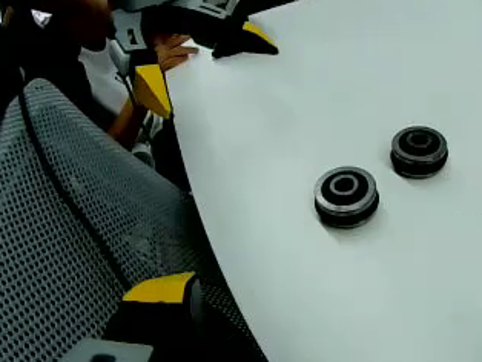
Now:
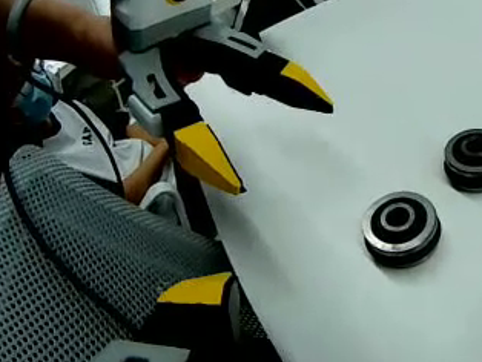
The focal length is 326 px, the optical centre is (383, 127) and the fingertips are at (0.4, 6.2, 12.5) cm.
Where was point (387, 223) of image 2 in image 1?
[335, 188]
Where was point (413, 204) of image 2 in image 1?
[359, 177]
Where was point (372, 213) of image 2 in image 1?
[323, 180]
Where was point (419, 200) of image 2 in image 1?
[364, 174]
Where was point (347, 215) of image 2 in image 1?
[301, 177]
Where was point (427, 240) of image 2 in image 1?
[366, 206]
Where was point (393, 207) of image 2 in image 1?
[342, 177]
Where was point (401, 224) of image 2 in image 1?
[346, 190]
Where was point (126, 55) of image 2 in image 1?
[118, 12]
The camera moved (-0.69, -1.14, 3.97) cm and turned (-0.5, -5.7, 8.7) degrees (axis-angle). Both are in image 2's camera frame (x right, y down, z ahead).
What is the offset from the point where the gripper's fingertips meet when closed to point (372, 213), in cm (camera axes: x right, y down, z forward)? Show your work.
Same point in image 1: (323, 180)
Lens distortion: small
Without the rotation = (323, 180) rotated by (0.5, 5.7, -8.7) degrees = (364, 182)
Disparity in y = 182 - 213 = -31 px
Pixels from centre = 182 - 127 = 55 px
Depth = (focal length * move down - pixels from centre * move ahead) / disparity = (326 * (-1.14) - 55 * 3.97) / (-31) = (-371.64 - 218.35) / (-31) = -589.99 / (-31) = 19.0 cm
Right of the camera ≈ -0.7 cm
Down from the camera ≈ 5.2 cm
Offset = (right, down, depth) - fingertips = (-0.7, 5.2, 19.0) - (0.4, 6.2, 12.5) = (-1.1, -1.0, 6.5) cm
Between the fingers? no
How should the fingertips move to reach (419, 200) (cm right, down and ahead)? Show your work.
Same point in image 1: (364, 174)
Lens distortion: small
Without the rotation = (364, 174) rotated by (0.5, 5.7, -8.7) degrees = (403, 171)
Disparity in y = 171 - 200 = -29 px
Pixels from centre = 171 - 127 = 44 px
Depth = (focal length * move down - pixels from centre * move ahead) / disparity = (326 * (-1.14) - 44 * 3.97) / (-29) = (-371.64 - 174.68) / (-29) = -546.32 / (-29) = 18.8 cm
Right of the camera = (x - centre x) * depth / focal length = (419 - 383) * 18.8 / 326 = 2.1 cm
Down from the camera = (y - centre y) * depth / focal length = (200 - 127) * 18.8 / 326 = 4.2 cm
Offset = (right, down, depth) - fingertips = (2.1, 4.2, 18.8) - (0.4, 6.2, 12.5) = (1.7, -2.0, 6.3) cm
Between the fingers? no
